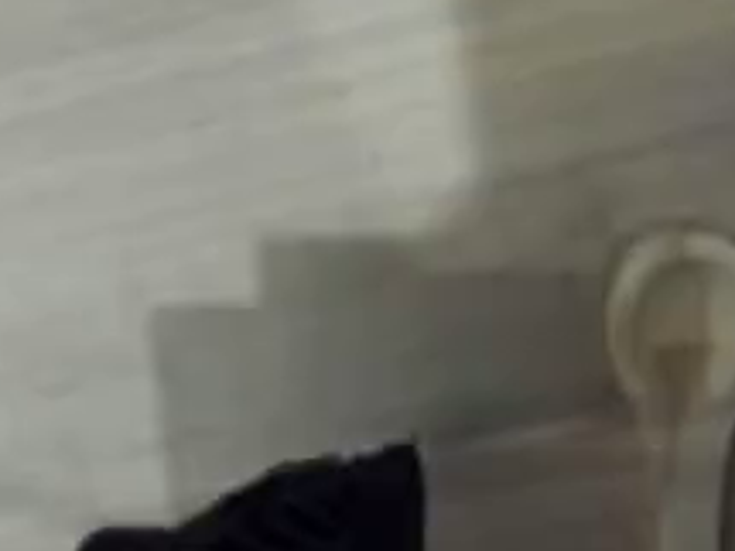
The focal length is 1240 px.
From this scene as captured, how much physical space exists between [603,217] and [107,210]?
0.077m

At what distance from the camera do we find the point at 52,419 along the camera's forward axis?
0.693 ft

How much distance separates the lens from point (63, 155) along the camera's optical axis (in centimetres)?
19.3

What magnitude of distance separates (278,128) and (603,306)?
0.059 m

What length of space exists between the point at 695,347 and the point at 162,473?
0.304 feet

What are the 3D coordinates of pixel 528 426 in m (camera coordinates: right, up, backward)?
(0.027, -0.026, -0.209)

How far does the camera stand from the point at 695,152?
0.622 ft

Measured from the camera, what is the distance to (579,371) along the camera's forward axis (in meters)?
0.205

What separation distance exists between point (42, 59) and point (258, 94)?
1.24 inches

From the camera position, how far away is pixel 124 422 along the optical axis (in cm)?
21.1

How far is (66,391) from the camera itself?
0.209 m

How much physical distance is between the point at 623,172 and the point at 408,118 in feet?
0.112

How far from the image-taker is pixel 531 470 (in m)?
0.212

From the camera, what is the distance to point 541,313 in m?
0.201

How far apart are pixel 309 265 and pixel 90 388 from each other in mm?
43

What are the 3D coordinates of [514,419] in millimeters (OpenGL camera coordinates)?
(25, -24, -209)

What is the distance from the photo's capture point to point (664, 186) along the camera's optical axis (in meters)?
0.192

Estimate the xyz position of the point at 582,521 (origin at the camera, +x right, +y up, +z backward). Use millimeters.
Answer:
(38, -44, -216)
